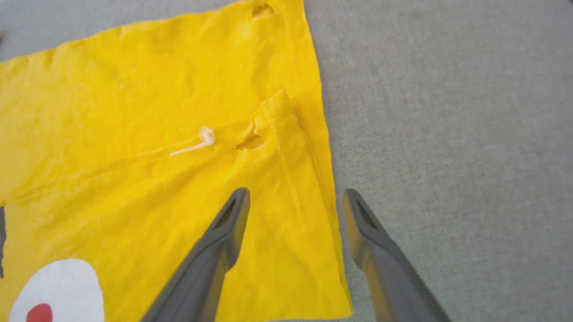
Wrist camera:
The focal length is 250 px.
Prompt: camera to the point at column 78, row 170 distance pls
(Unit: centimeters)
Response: Close to 17.4 cm.

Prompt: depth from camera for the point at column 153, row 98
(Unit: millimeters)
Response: Roughly 179 mm.

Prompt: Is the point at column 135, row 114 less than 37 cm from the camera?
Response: Yes.

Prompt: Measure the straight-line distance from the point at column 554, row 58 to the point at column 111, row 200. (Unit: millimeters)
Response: About 316 mm.

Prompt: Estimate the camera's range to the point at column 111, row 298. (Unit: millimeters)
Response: It's about 149 mm away.

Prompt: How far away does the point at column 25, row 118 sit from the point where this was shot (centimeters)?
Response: Estimated at 19.7 cm.

